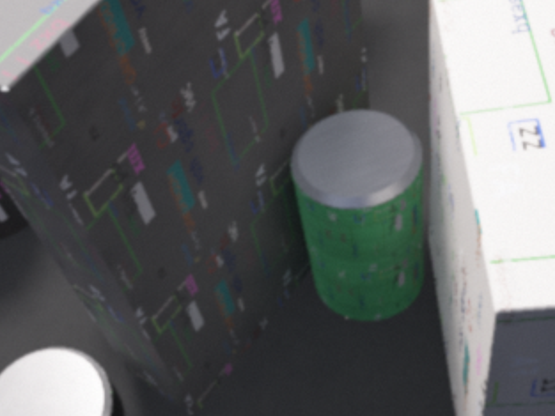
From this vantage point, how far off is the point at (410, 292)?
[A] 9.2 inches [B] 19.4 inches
[B] 19.4 inches
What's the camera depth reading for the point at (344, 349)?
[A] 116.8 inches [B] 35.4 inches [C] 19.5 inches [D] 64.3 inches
[C] 19.5 inches
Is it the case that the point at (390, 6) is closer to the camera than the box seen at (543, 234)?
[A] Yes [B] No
[B] No
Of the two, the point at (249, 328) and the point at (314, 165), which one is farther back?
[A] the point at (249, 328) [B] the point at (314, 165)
[A] the point at (249, 328)
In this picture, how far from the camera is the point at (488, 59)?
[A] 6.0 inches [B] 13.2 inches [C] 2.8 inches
[B] 13.2 inches
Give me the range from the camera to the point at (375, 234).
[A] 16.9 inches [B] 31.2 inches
[A] 16.9 inches
